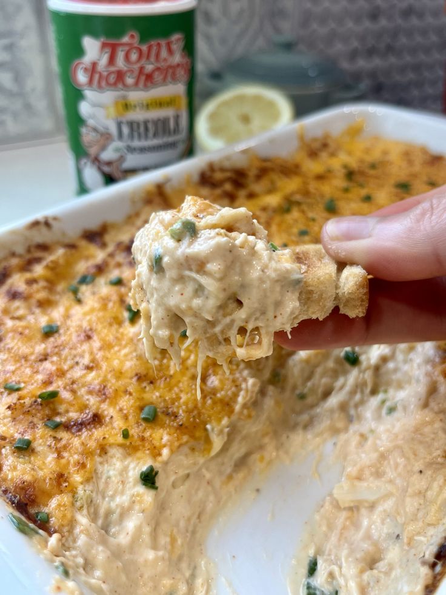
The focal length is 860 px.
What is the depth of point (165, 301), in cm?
26.1
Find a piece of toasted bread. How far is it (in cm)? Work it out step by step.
Position in the image: (329, 285)
Endpoints: (291, 248), (365, 313)
Size in the image = √((365 − 291)² + (313 − 248)²) = 98 px
Actual size ≈ 3.2 cm
Distance = focal length × actual size / size in the image = 860 × 3.2 / 98 = 28.1 cm
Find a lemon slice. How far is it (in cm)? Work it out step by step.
Position in the image: (241, 115)
Endpoints: (195, 131), (288, 99)
Size in the image = √((288 − 195)² + (131 − 99)²) = 98 px
Actual size ≈ 5.2 cm
Distance = focal length × actual size / size in the image = 860 × 5.2 / 98 = 45.6 cm
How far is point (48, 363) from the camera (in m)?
0.298
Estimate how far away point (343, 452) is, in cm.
31.3
